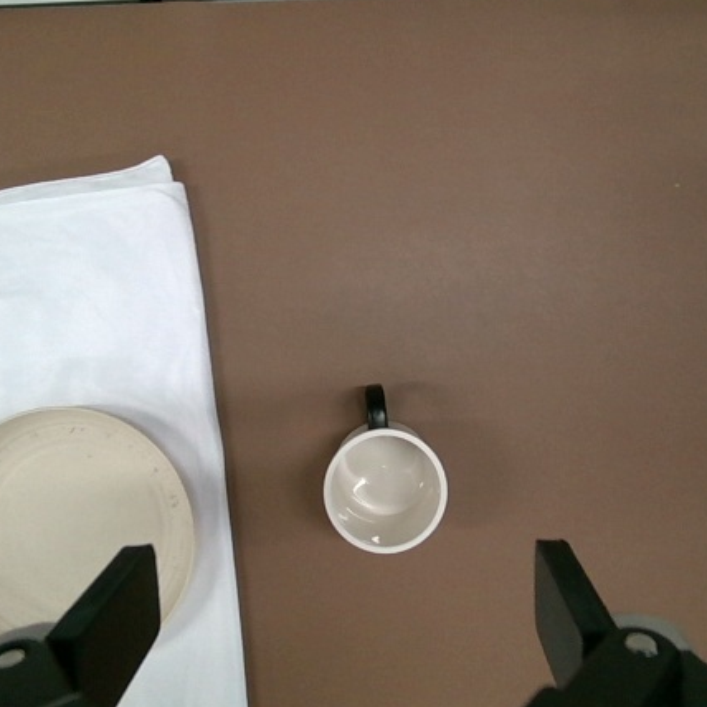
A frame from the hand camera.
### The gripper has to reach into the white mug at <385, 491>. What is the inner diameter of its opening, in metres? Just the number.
0.089

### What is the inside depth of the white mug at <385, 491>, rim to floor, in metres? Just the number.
0.077

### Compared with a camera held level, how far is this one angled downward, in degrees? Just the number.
88

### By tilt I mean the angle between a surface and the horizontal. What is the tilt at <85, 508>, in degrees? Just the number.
0

